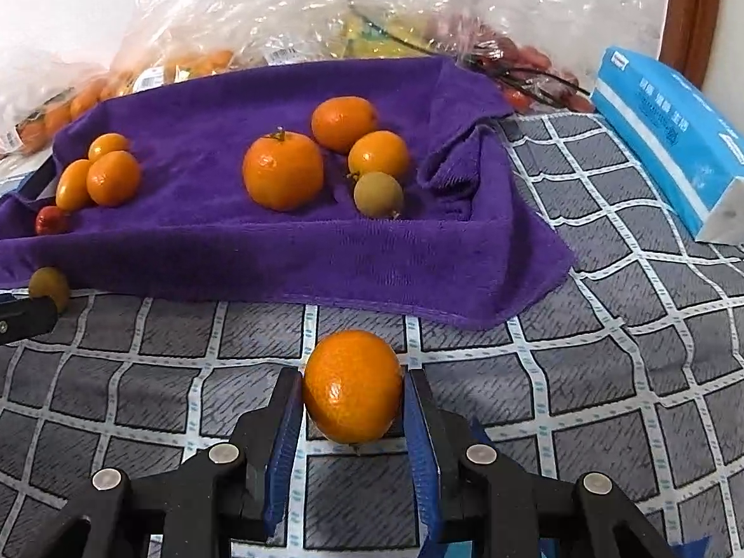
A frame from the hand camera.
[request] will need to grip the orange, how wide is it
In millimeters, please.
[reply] 29 millimetres
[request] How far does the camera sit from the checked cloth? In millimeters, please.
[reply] 122 millimetres
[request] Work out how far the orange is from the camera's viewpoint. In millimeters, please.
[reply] 106 millimetres
